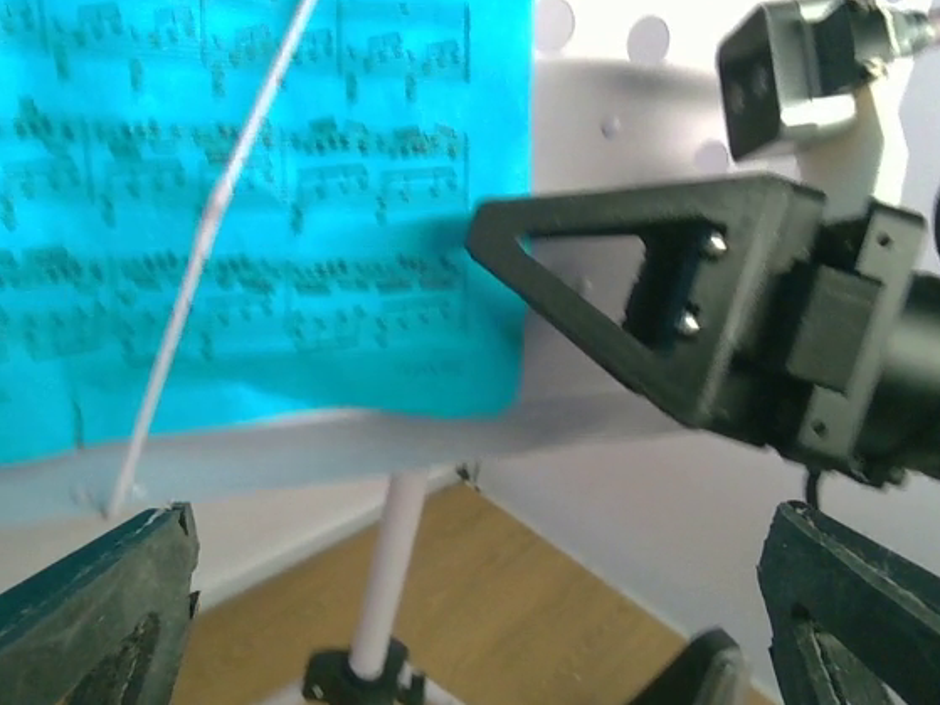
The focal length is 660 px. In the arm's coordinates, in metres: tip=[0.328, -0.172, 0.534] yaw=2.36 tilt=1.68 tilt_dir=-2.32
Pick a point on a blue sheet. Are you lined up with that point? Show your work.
Blue sheet: pixel (110, 27)
Going straight down, the gripper lands: below the picture
Offset right in the picture ~ -0.112 m
Offset up in the picture ~ 0.110 m
Picture right, in the arm's axes = (cos(yaw), sin(yaw)) = (cos(2.36), sin(2.36)) = (-0.710, 0.704)
Picture up, in the arm's axes = (-sin(yaw), cos(yaw)) = (-0.704, -0.710)
Move = offset right * picture right + offset up * picture up = -0.112 * (-0.710, 0.704) + 0.110 * (-0.704, -0.710) = (0.002, -0.157) m
New position = tip + move = (0.328, -0.172) + (0.002, -0.157) = (0.330, -0.329) m
Length of the move = sqrt(0.002**2 + (-0.157)**2) = 0.157 m
Lined up (within 0.02 m)? 0.157 >= 0.02, so no
